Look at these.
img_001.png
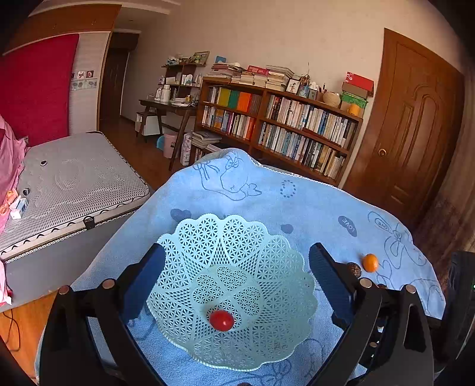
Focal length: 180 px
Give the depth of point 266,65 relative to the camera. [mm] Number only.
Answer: 1267
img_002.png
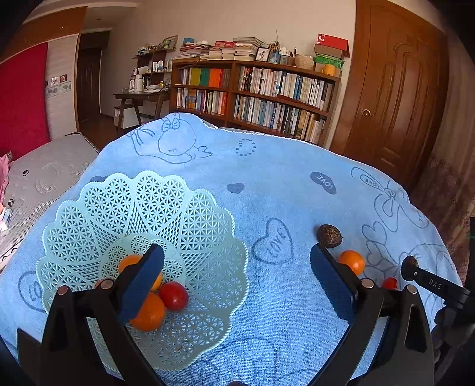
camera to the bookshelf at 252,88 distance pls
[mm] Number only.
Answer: 1309
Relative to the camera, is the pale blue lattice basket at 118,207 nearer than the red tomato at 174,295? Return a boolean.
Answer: false
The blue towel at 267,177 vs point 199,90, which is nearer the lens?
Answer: blue towel at 267,177
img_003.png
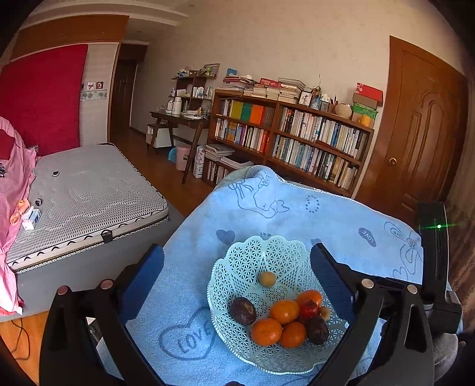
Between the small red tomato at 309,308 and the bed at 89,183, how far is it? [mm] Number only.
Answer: 1436
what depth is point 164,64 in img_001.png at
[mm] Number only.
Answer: 2499
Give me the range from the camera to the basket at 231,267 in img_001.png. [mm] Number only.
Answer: 269
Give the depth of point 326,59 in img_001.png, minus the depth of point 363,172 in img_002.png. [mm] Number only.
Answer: 617
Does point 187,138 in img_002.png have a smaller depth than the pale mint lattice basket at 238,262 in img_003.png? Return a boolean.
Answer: false
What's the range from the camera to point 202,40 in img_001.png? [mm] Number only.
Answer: 1858
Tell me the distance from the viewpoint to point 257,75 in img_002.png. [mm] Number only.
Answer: 1231
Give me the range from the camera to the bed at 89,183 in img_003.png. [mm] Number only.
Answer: 1014
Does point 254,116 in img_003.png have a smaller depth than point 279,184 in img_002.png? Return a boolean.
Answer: false
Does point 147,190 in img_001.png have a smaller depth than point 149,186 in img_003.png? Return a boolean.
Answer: true
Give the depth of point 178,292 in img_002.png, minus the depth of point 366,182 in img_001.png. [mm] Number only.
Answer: -1107
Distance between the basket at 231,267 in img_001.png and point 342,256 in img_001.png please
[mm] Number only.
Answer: 254
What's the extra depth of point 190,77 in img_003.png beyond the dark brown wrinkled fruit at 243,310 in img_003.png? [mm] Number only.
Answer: 2056
